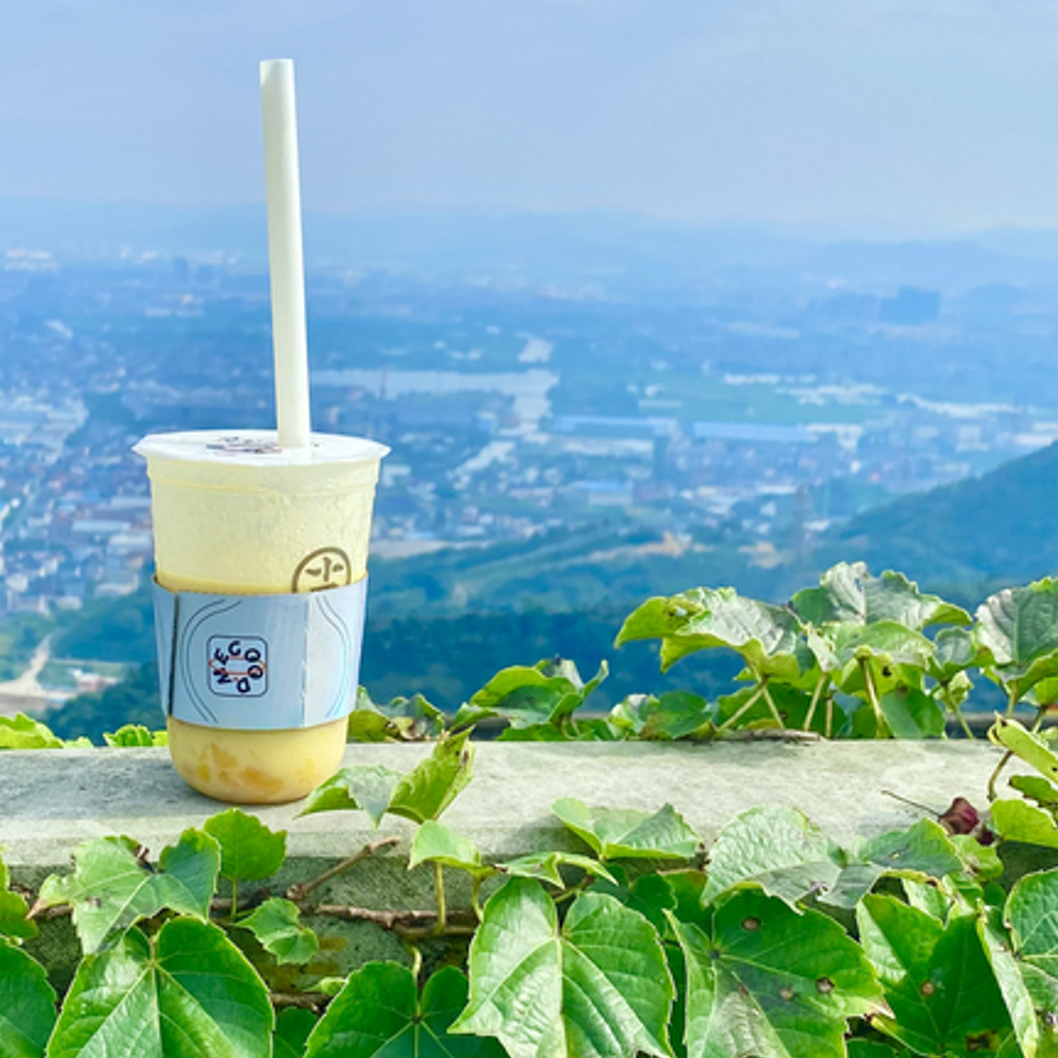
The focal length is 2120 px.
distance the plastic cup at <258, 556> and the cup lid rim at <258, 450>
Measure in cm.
4.2
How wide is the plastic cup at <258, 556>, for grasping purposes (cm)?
7.3
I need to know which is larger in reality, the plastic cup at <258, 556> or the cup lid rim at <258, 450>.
plastic cup
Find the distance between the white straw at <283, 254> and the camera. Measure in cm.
75.4
